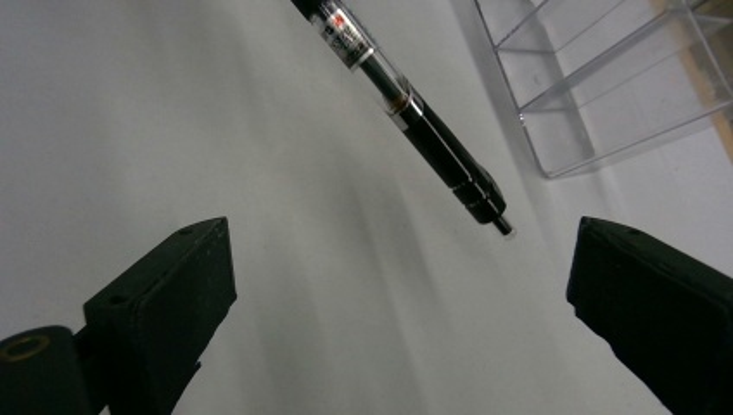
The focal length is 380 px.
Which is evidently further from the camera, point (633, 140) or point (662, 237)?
point (662, 237)

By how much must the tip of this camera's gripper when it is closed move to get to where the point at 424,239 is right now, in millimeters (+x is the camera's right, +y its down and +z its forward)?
(17, 6, 54)

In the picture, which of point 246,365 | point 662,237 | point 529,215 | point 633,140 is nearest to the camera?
point 246,365

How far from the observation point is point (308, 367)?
0.429 feet

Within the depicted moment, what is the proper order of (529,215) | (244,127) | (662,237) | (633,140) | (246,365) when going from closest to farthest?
(246,365) → (244,127) → (633,140) → (529,215) → (662,237)

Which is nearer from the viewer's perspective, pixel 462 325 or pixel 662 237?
pixel 462 325

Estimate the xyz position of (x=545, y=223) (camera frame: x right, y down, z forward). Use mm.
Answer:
(97, 8, 202)

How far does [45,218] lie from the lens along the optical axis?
0.365ft

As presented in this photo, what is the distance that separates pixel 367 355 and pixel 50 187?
11.8 centimetres

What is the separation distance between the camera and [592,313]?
0.275 feet

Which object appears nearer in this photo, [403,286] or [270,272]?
[270,272]

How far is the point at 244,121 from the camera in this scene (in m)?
0.147

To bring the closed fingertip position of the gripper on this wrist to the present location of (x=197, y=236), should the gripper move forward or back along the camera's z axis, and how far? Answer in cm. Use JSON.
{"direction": "back", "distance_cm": 3.7}

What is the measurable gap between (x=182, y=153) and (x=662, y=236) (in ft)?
0.941

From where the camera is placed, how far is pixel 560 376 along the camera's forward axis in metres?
0.177

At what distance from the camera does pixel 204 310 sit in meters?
0.074

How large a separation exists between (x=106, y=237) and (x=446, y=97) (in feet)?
0.535

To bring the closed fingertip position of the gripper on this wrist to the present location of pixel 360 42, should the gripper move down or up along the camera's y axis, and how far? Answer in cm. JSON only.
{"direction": "up", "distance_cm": 5.7}

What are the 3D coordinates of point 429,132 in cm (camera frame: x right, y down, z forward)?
(2.0, -2.4, 11.8)

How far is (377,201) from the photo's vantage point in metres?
0.162

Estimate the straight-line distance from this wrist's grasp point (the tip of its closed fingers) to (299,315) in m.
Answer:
0.050

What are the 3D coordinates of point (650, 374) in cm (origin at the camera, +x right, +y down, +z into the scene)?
(5.4, 3.1, 7.0)

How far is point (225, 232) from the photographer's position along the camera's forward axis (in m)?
0.083

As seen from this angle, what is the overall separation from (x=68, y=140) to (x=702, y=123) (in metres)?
0.242

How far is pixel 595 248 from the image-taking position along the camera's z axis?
82mm

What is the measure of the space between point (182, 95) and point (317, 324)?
98 mm
